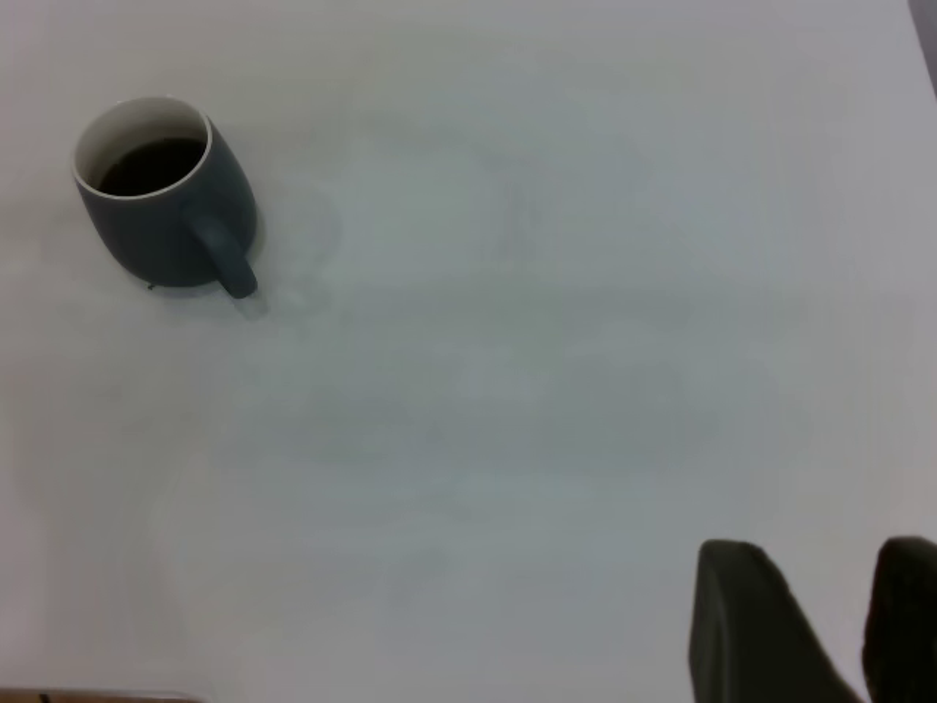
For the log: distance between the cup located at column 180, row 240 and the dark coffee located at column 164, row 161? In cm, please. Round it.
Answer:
approx. 6 centimetres
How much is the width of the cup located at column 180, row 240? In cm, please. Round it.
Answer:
approx. 9 centimetres
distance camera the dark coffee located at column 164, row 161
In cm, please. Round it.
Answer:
approx. 55 centimetres
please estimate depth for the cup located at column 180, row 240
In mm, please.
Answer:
approx. 519 millimetres
